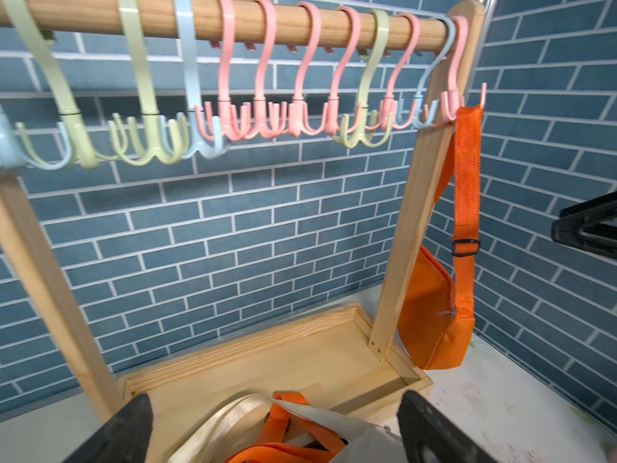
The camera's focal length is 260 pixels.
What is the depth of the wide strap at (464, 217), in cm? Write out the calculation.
Actual size ≈ 25.5 cm
Edge pixels: (462, 317), (468, 107)
Size in the image = sqrt((468 - 462)^2 + (317 - 107)^2) = 210 px
Depth = focal length * actual size / size in the image = 260 * 25.5 / 210 = 31.6 cm
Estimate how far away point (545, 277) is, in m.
0.570
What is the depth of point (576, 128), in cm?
48.2
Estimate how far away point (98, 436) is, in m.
0.068
